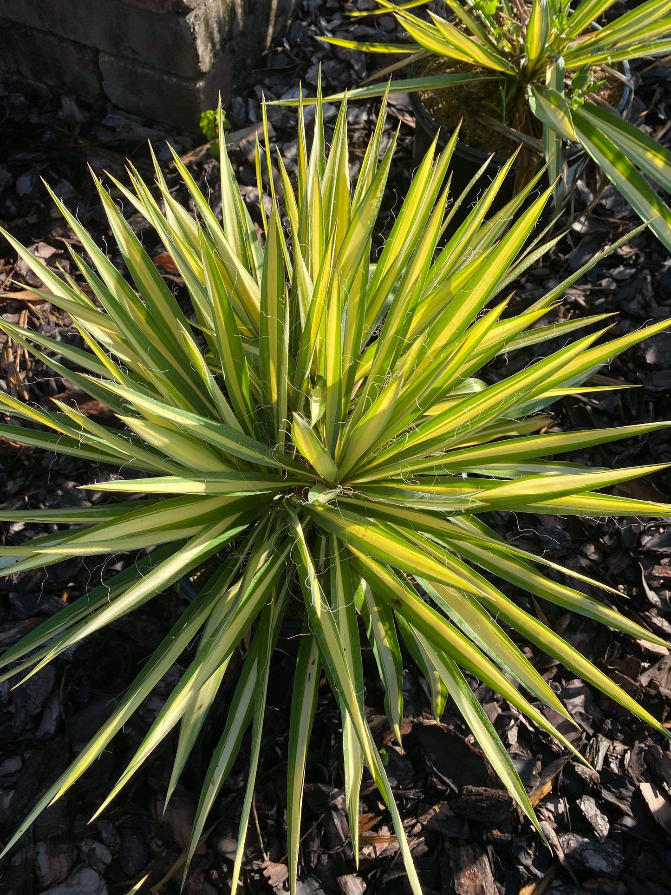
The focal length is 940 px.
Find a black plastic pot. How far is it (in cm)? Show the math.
Position in the image: (478, 159)
Endpoints: (418, 164), (627, 115)
Size in pixels = √((627 − 418)² + (164 − 115)²) = 215 px
Physical size ≈ 26.0 cm
Depth = focal length × physical size ÷ size in pixels = 940 × 26.0 ÷ 215 = 113.7 cm
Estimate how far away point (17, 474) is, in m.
1.058
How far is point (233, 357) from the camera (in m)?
0.820
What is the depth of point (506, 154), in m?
1.123
